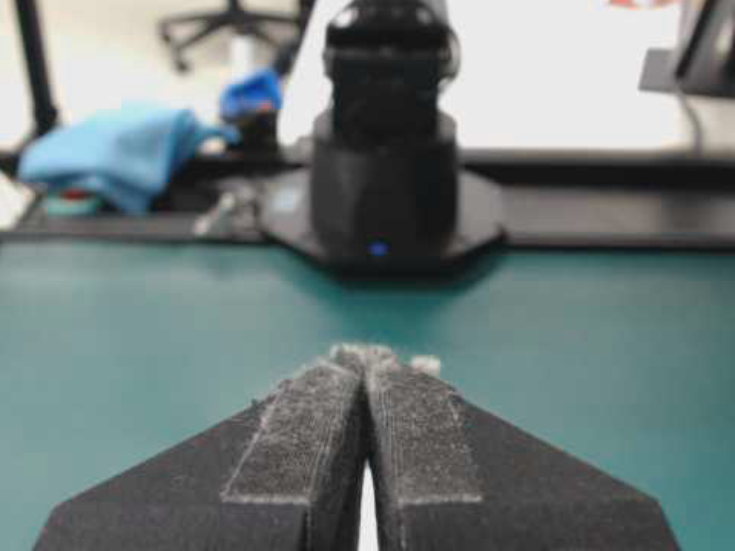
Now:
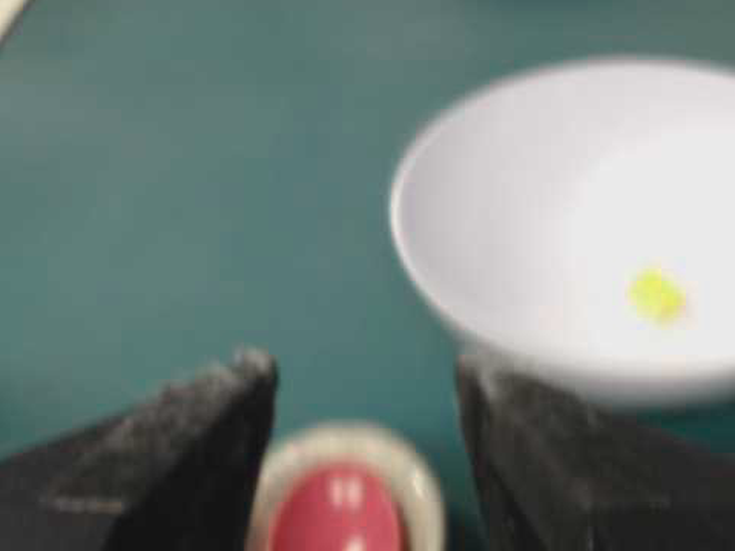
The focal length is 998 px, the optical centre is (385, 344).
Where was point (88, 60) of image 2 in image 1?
out of view
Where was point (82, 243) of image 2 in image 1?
out of view
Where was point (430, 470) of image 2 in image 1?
out of view
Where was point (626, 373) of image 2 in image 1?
out of view
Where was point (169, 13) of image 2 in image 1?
[60, 360]
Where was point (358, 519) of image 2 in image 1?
out of view
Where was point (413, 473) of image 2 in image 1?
out of view
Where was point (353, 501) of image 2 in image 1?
out of view
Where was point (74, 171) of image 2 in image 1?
out of view
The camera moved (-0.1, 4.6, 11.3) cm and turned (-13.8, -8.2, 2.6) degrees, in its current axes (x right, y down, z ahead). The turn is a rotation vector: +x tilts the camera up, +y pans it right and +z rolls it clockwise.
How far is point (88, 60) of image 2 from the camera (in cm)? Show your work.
In image 1: out of view, so can't triangulate
Estimated depth ≈ 55.9 cm
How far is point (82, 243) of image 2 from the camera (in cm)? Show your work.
In image 1: out of view, so can't triangulate
Estimated depth ≈ 44.2 cm
